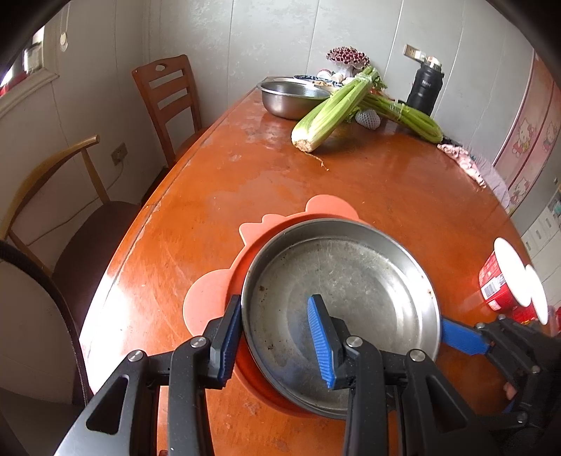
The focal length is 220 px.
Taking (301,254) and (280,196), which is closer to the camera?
(301,254)

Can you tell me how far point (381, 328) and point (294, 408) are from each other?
0.260ft

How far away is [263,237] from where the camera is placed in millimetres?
147

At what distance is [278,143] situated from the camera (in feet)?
1.063

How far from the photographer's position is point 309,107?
35.9 centimetres

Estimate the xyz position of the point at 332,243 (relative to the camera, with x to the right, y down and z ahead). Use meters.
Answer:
(0.040, -0.001, 0.154)

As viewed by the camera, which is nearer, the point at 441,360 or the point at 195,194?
the point at 441,360

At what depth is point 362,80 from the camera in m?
0.348

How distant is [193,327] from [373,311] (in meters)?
0.120

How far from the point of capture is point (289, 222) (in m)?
0.158

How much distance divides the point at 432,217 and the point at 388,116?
34.7 cm

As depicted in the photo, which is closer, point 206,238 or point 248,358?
point 248,358

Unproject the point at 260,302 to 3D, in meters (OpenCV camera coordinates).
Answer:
(-0.011, 0.034, 0.127)

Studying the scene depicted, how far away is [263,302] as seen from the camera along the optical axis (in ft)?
0.419

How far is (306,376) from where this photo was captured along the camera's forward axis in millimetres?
110

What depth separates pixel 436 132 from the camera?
1.544ft

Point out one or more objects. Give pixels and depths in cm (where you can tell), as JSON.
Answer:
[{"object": "orange mat", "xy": [207, 298], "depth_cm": 13.0}, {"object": "pink cloth", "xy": [463, 161]}, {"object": "steel bowl", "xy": [291, 96], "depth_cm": 34.0}, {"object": "shallow steel plate", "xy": [351, 281], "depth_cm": 14.6}, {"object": "black flask", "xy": [426, 88], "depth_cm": 43.9}]

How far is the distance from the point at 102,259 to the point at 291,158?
0.574 meters
